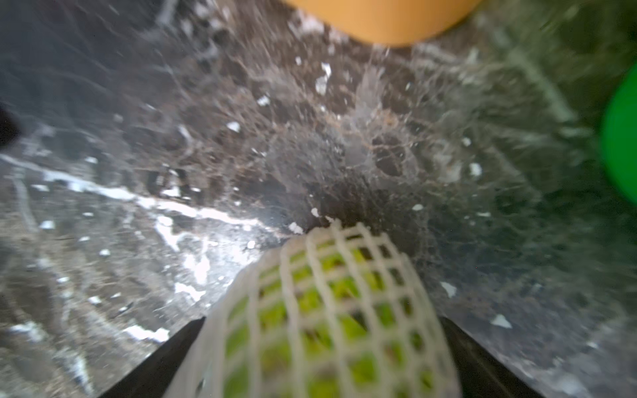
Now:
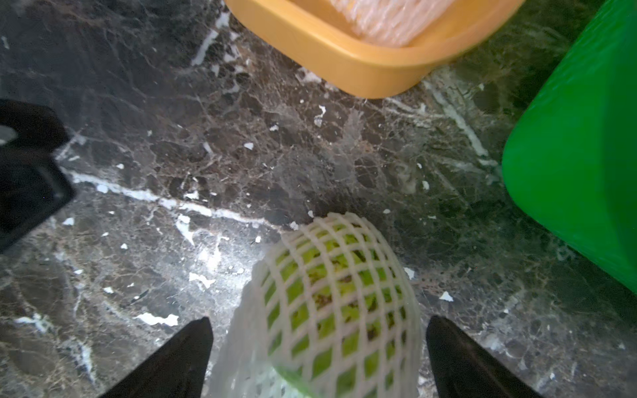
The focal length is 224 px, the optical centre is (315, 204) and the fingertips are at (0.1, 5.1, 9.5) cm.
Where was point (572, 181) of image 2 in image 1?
out of view
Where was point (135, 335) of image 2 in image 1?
[125, 348]
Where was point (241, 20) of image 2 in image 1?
out of view
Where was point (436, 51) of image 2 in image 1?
out of view
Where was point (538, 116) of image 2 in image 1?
out of view
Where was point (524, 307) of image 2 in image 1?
[621, 341]
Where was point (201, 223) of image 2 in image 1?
[184, 225]
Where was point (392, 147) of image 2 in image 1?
[426, 117]
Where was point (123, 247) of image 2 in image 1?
[105, 253]
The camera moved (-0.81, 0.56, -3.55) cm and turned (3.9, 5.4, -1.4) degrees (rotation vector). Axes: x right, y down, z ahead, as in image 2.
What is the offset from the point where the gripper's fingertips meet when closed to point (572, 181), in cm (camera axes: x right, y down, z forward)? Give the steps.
In image 1: out of view, so can't triangulate
Depth by eye ≈ 8.7 cm
Right of the camera = (x − centre x) × depth ÷ focal length = (572 − 315) × 8.7 ÷ 224 = 10.0 cm
Down from the camera = (y − centre y) × depth ÷ focal length = (181 − 204) × 8.7 ÷ 224 = -0.9 cm
From the fingertips = (right, down, depth) − fingertips = (10.0, -0.9, 8.7) − (0.1, 5.1, 9.5) = (9.9, -6.0, -0.8) cm
Would the fingertips close on that exact spot? no
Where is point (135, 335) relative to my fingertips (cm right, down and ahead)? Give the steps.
In image 1: (125, 348)
Lens distortion: small
With the camera's turn undone = (125, 348) rotated by (-3.9, -5.4, 1.4) degrees = (70, 380)
Parallax in x = 70 − 135 = -65 px
Pixels from centre = 70 − 315 = -245 px
Depth = (focal length × move right − pixels from centre × move ahead) ÷ parallax = (224 × (-0.81) − (-245) × (-3.55)) ÷ (-65) = (-181.44 − 869.75) ÷ (-65) = -1051.19 ÷ (-65) = 16.2 cm
Right of the camera ≈ -13.1 cm
Down from the camera ≈ 8.9 cm
From the fingertips = (right, down, depth) − fingertips = (-13.1, 8.9, 16.2) − (0.1, 5.1, 9.5) = (-13.2, 3.8, 6.7) cm
Would the fingertips close on that exact spot? no
